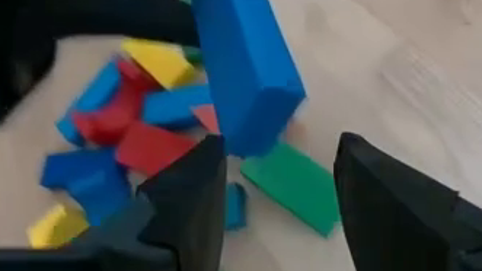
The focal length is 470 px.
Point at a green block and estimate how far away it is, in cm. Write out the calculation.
Pixel: (293, 179)
Opposite edges: (282, 204), (313, 162)
Span in the image = √((313 - 282)² + (204 - 162)²) = 52 px
Real span ≈ 2.8 cm
Distance = focal length · real span / span in the image = 470 · 2.8 / 52 = 25.3 cm
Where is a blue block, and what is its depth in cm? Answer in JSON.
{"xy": [255, 80], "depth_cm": 13.2}
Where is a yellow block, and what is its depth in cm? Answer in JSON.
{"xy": [157, 56], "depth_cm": 34.9}
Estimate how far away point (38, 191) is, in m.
0.358
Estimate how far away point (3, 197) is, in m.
0.373
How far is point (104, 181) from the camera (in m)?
0.301
